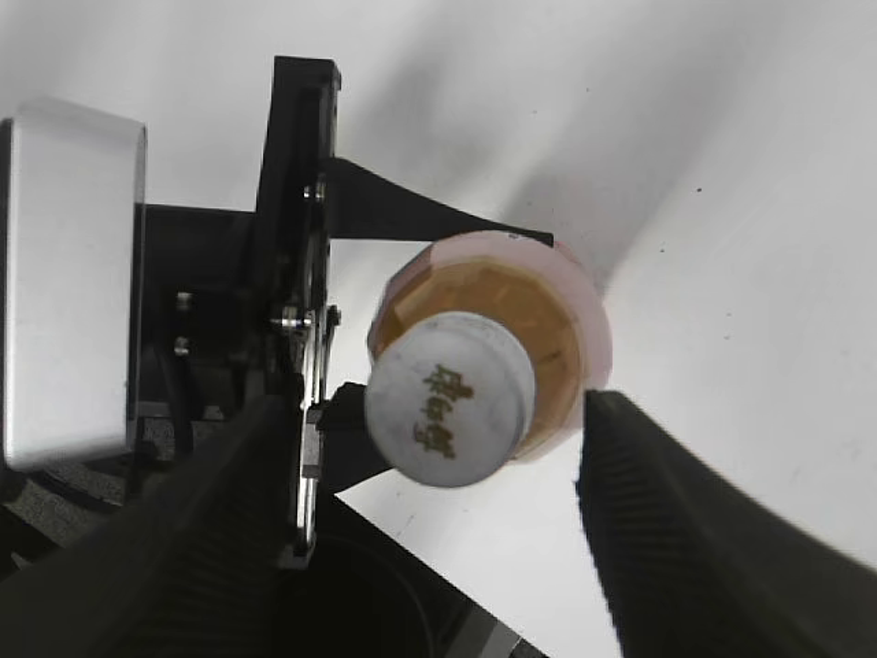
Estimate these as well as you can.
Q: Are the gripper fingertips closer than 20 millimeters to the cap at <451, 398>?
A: yes
